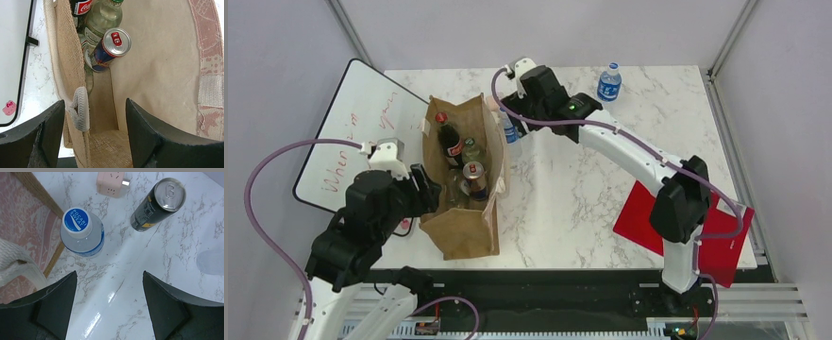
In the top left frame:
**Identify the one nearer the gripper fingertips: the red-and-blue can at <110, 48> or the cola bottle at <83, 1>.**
closer: the red-and-blue can

